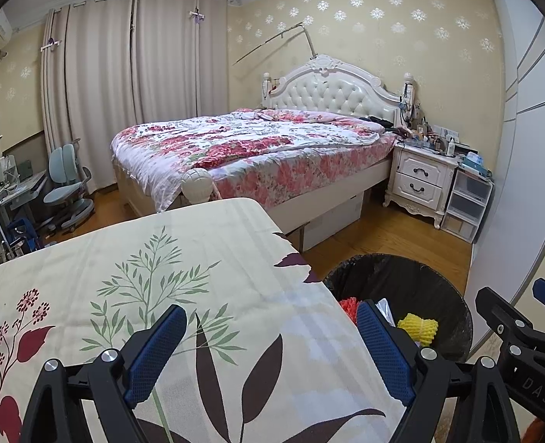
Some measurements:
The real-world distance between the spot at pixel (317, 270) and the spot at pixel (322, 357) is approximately 1.04 m.
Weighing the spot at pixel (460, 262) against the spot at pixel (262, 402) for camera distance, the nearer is the spot at pixel (262, 402).
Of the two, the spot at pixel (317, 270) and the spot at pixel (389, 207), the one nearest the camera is the spot at pixel (317, 270).
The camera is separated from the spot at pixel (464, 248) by 1.33 m.
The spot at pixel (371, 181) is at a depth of 1.55 m.
